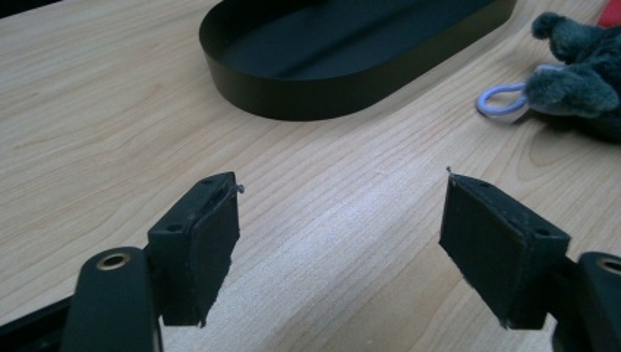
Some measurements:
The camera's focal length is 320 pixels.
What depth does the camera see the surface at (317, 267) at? 0.143 metres
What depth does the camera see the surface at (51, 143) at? 0.204 metres
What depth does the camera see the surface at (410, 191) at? 0.165 metres
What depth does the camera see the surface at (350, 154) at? 0.184 metres
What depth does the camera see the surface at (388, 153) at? 0.182 metres
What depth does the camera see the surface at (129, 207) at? 0.169 metres
